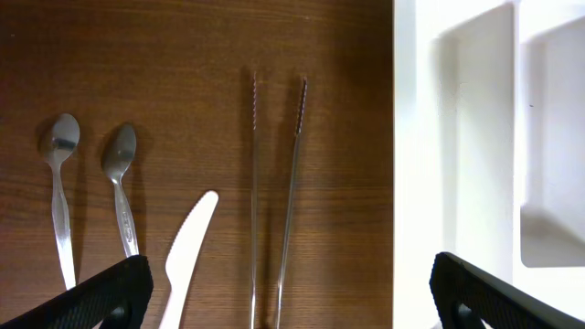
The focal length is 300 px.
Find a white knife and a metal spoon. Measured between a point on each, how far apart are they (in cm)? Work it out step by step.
White knife: at (184, 254), depth ≈ 23.7 cm
Metal spoon: at (59, 140), depth ≈ 23.0 cm
Difference in the image plane ≈ 13.2 cm
Depth difference = 23.7 - 23.0 = 0.7 cm
Distance = sqrt(difference in the image plane^2 + depth difference^2) = sqrt(13.2^2 + 0.7^2) = 13.2 cm
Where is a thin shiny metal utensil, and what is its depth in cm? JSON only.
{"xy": [303, 95], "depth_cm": 24.8}
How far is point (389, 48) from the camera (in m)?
0.256
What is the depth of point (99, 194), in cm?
23.3
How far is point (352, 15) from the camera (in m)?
0.253
